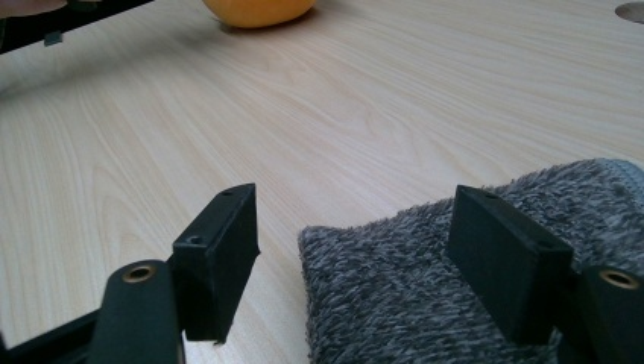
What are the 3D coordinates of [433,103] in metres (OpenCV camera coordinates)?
(0.083, -0.058, 0.245)

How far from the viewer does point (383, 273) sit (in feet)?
0.437

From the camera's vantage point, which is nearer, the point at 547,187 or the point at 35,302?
the point at 547,187

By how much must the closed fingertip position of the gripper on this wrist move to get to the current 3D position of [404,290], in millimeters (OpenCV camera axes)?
(23, 35, 14)

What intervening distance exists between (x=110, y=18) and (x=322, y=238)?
53.9 cm

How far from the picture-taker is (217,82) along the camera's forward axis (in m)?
0.311

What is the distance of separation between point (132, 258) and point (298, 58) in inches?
9.07

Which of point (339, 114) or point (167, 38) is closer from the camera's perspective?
point (339, 114)

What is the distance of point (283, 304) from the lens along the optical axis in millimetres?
157

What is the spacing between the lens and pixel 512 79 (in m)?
0.254

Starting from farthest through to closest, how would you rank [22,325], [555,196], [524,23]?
[524,23] > [22,325] > [555,196]

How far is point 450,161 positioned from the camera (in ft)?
0.670

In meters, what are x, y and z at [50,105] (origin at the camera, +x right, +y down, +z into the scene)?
(-0.267, -0.076, 0.323)

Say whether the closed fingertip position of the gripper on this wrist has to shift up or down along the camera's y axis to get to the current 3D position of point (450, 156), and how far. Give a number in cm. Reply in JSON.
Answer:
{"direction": "up", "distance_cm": 2.2}

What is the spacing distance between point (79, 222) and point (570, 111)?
1.086 ft

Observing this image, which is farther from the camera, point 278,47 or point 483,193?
point 278,47

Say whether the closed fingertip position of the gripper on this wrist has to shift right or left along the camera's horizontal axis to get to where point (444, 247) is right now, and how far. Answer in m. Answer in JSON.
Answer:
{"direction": "right", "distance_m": 0.042}

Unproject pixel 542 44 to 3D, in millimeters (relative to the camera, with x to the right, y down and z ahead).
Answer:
(190, -118, 281)

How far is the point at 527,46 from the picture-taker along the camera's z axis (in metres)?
0.284

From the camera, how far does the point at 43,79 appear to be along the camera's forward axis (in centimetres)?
36.8

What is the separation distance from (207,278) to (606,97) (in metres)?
0.281

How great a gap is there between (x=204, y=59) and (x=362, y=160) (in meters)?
0.232

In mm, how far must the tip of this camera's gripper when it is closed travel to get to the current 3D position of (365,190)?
87

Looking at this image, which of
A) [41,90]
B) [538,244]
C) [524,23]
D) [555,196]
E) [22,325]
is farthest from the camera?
[41,90]

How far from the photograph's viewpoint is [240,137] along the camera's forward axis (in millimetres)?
249

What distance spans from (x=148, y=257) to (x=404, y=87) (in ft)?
0.716

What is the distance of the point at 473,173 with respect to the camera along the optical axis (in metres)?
0.196
